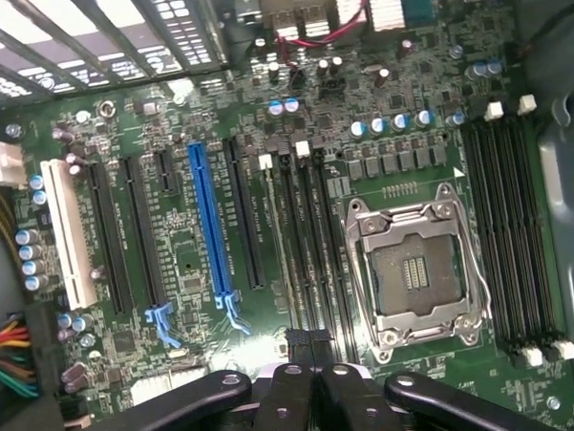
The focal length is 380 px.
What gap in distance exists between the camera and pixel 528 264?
229mm

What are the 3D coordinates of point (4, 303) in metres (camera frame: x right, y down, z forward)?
(-0.160, 0.050, 0.212)

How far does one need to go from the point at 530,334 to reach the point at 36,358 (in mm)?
289

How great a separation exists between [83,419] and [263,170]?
0.605ft

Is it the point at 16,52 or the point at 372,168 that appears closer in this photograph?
the point at 16,52

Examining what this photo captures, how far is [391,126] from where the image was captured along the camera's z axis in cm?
22.9

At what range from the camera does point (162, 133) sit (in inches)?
8.97

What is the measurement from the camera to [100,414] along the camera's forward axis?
0.746ft

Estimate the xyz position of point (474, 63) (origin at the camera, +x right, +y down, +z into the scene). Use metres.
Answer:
(0.116, -0.094, 0.231)

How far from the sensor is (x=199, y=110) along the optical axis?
228 mm

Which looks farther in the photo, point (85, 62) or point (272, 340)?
point (272, 340)

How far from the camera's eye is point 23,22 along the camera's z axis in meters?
0.151

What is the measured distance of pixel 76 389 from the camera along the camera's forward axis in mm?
220

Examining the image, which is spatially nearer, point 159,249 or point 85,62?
point 85,62

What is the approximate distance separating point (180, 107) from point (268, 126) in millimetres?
54

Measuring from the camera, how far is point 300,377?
0.102 m

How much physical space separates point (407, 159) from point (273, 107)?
85 mm

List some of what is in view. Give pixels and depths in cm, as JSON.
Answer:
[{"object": "socket", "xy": [417, 274], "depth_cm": 22.7}]
